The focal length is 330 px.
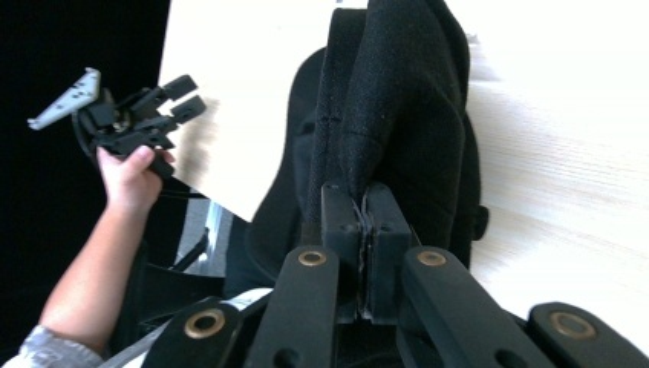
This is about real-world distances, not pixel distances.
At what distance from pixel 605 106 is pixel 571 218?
7.0 centimetres

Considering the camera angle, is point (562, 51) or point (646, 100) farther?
point (562, 51)

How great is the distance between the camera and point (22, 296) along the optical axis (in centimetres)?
119.0

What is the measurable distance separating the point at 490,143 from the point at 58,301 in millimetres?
546

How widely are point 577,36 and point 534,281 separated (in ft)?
0.525

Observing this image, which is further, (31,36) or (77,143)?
(77,143)

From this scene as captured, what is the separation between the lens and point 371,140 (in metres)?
0.104

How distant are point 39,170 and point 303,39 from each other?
1.161 m

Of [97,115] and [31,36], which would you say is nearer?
[97,115]

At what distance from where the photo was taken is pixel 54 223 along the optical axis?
1.167m

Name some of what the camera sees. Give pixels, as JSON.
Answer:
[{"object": "black cap", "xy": [398, 115]}]

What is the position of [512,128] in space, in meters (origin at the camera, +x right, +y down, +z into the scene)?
(0.131, -0.039, 0.231)

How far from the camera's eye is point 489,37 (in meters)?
0.241

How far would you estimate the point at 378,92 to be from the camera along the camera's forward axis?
0.344ft

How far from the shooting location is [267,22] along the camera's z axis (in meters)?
0.404

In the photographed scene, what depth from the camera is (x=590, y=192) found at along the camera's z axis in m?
0.203

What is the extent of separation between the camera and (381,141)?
107 mm

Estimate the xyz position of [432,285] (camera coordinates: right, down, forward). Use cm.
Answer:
(2.0, 1.9, 6.3)
